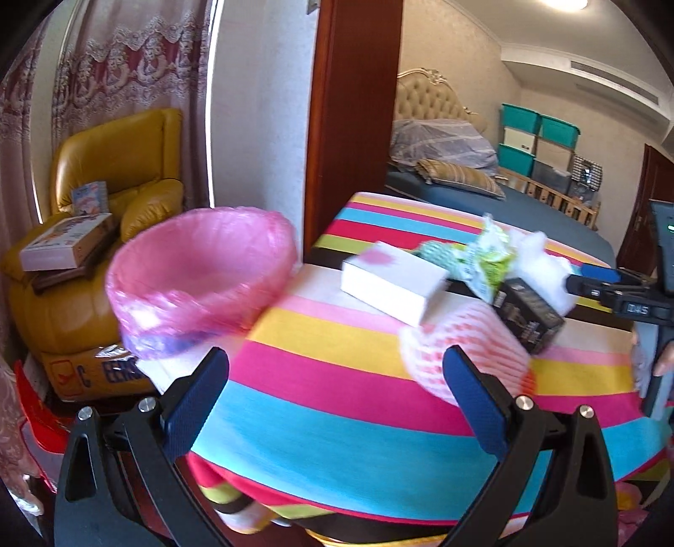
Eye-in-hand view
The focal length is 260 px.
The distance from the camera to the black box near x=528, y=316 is 8.0 in.
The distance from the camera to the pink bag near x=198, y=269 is 15.2 in.
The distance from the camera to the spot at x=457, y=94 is 84.6 in.
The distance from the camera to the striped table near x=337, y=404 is 6.5 in.
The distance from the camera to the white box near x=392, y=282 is 9.0 in.
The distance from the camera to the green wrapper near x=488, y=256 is 10.2 in.
